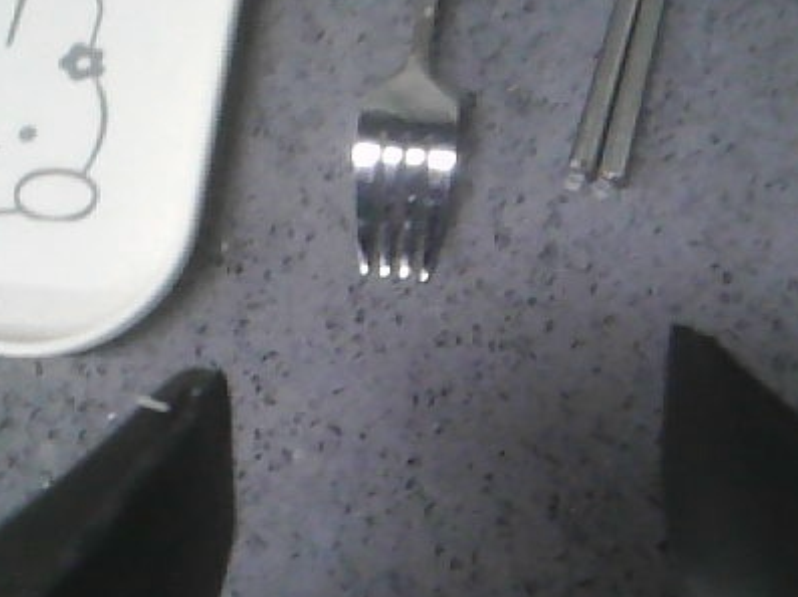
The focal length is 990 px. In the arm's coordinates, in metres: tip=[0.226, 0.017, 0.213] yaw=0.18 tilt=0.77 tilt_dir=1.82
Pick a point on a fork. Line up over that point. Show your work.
Fork: at (407, 131)
Going straight down, the gripper lands at: (493, 509)
Gap right in the image ≈ -0.017 m
Gap up in the image ≈ 0.087 m
Image right, in the arm's axes = (cos(yaw), sin(yaw)) = (cos(0.18), sin(0.18)) = (0.984, 0.179)
Image up, in the arm's axes = (-sin(yaw), cos(yaw)) = (-0.179, 0.984)
Move = gap right * image right + gap up * image up = -0.017 * (0.984, 0.179) + 0.087 * (-0.179, 0.984) = (-0.032, 0.083) m
New position = tip + move = (0.226, 0.017) + (-0.032, 0.083) = (0.194, 0.100) m
Distance to move = sqrt((-0.032)^2 + 0.083^2) = 0.089 m
Lined up already (within 0.02 m)? 0.089 >= 0.02, so no
